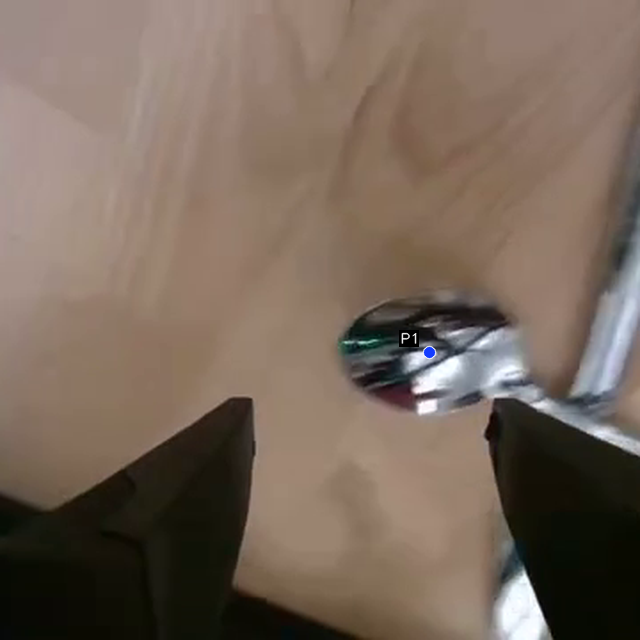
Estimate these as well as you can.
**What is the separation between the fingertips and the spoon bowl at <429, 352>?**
Around 0.043 meters.

